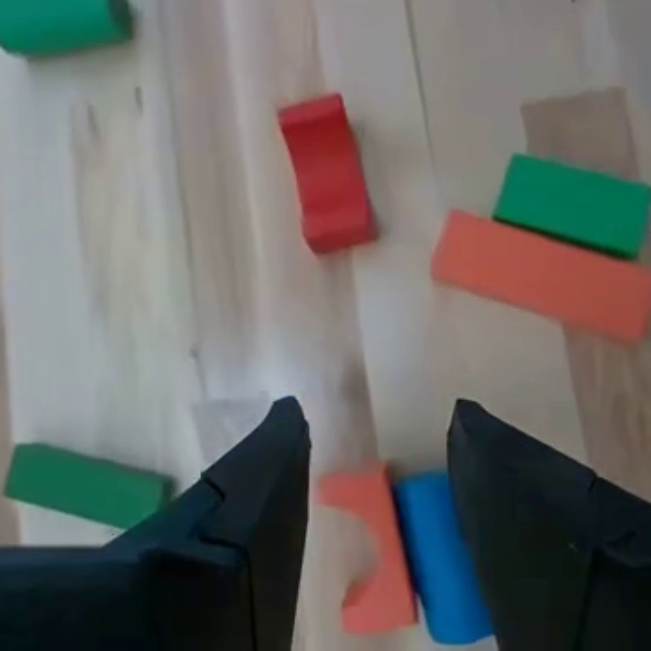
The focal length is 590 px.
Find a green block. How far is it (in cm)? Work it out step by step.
Location: (575, 205)
Endpoints: (504, 182), (646, 225)
Size in the image = sqrt((646 - 504)^2 + (225 - 182)^2) = 148 px
Actual size ≈ 6.0 cm
Distance = focal length * actual size / size in the image = 590 * 6.0 / 148 = 23.9 cm
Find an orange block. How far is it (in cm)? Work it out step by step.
Location: (583, 288)
Endpoints: (535, 310), (557, 240)
Size in the image = sqrt((557 - 535)^2 + (310 - 240)^2) = 73 px
Actual size ≈ 3.0 cm
Distance = focal length * actual size / size in the image = 590 * 3.0 / 73 = 24.2 cm
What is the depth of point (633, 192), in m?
0.24
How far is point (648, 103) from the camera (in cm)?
25.9
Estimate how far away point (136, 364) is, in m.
0.28
